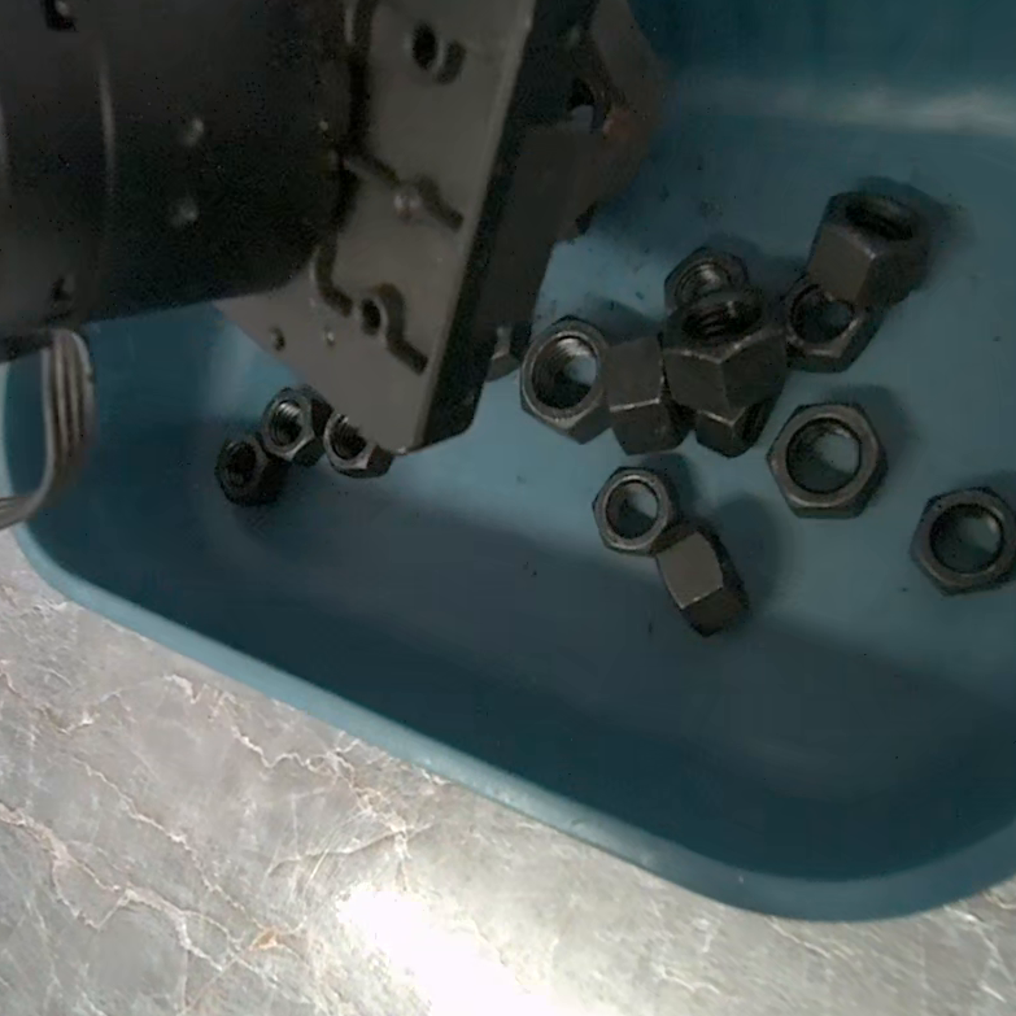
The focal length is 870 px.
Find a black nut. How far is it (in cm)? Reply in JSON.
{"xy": [971, 536], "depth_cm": 17.2}
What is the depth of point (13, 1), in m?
0.074
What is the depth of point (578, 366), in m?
0.210
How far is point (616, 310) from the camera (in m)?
0.207
